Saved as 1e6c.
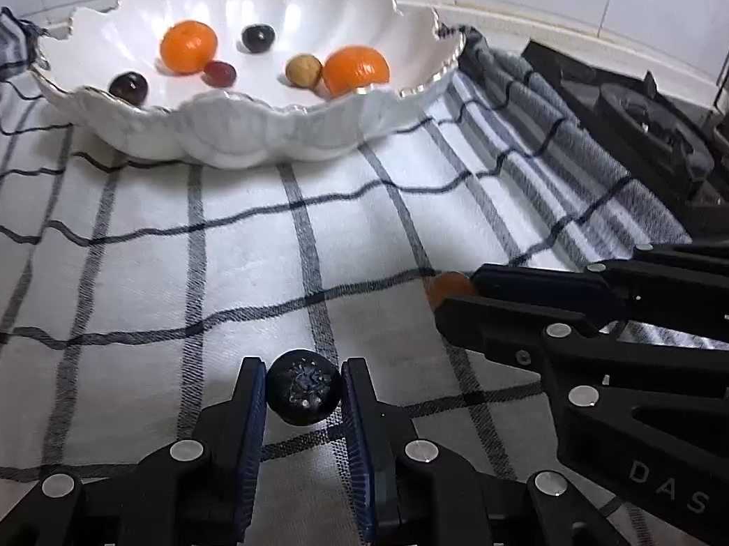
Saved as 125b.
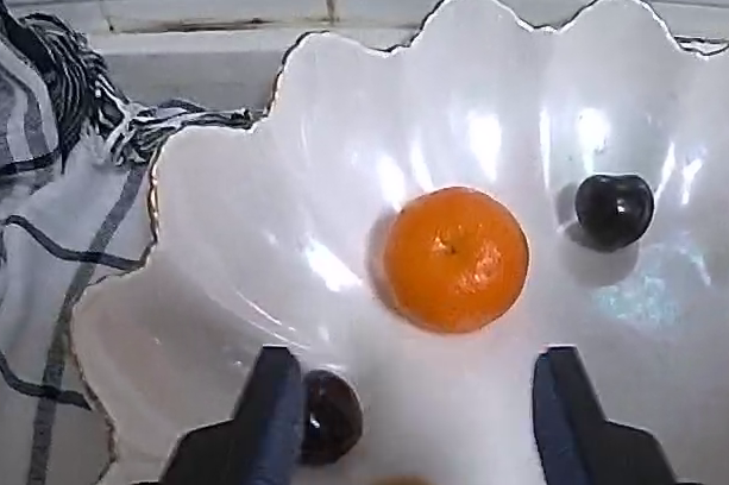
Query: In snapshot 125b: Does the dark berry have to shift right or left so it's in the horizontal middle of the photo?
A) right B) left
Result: B
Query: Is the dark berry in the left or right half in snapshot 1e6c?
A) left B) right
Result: A
